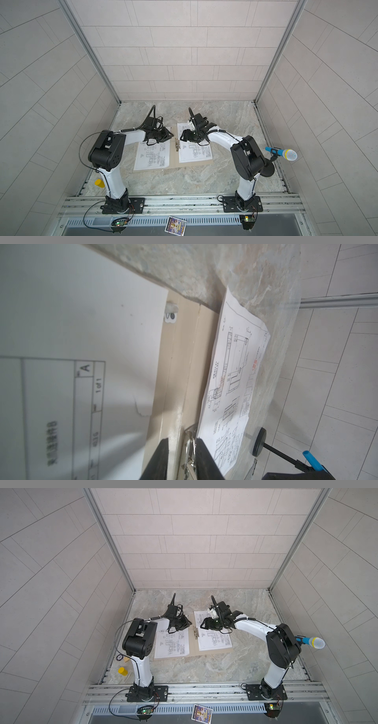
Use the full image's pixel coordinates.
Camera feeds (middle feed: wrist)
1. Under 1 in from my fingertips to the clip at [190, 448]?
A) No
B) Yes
A
